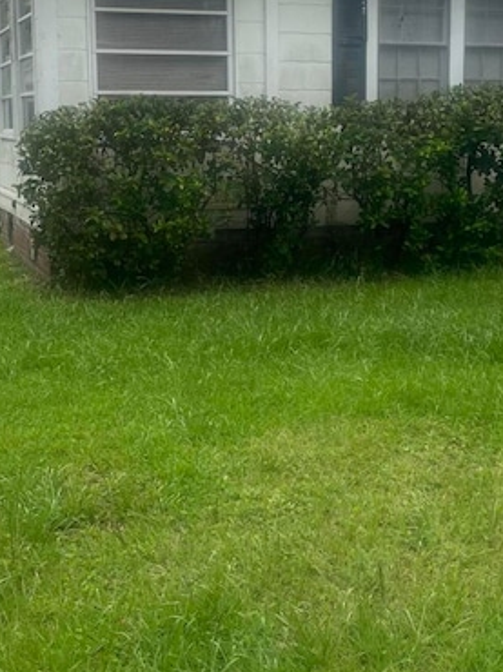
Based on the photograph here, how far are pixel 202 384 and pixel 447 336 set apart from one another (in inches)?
60.9

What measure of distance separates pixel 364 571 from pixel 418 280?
5.21 metres

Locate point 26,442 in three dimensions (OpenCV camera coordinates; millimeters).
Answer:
(-925, 432, 4527)

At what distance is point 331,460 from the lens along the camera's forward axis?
13.9 ft

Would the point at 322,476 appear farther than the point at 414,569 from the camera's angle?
Yes

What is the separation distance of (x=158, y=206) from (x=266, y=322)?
164cm

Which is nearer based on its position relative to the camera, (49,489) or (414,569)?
(414,569)

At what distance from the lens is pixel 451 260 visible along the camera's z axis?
878cm

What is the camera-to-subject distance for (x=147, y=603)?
3.10 meters

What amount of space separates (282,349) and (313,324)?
0.54 metres

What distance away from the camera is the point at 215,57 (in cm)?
875

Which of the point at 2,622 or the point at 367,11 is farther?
the point at 367,11

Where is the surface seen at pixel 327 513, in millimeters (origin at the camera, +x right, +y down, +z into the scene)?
(265, 607, 3758)

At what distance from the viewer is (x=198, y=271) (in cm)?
861

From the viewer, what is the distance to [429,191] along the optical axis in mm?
8789

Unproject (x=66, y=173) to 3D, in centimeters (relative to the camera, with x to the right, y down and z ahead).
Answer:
(-131, -116, 763)

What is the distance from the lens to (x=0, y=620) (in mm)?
3096

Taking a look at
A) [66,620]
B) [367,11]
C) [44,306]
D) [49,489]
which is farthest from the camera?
[367,11]

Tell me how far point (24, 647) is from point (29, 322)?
416 cm

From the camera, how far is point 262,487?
399 cm

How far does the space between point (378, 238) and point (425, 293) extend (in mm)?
1344

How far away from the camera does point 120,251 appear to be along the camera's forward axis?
779 centimetres

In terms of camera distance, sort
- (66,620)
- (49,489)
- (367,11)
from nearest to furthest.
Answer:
1. (66,620)
2. (49,489)
3. (367,11)
